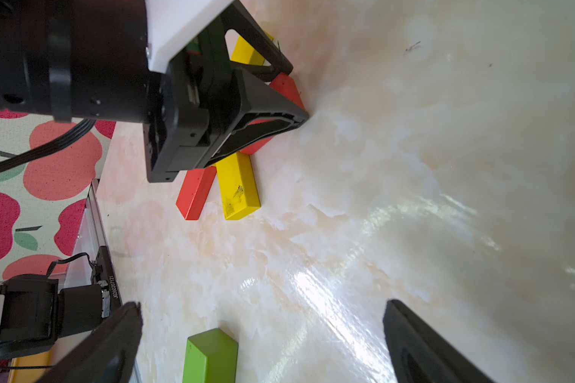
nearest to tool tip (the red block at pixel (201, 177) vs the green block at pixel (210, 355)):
green block
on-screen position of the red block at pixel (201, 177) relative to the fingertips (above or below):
above
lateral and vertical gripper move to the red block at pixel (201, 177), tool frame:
left by 0.058 m; down by 0.026 m
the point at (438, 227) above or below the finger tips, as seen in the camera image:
above
